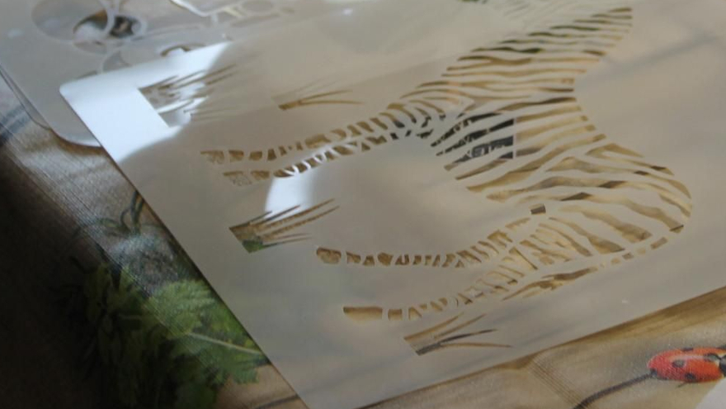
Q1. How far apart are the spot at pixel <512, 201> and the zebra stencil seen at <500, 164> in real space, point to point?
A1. about 1.8 cm

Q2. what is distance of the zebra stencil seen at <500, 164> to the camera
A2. about 78.3 cm

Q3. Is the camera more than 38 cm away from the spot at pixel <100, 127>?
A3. yes

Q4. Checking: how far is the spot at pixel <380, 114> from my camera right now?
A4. about 80.2 cm

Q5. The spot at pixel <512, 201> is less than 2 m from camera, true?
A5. yes

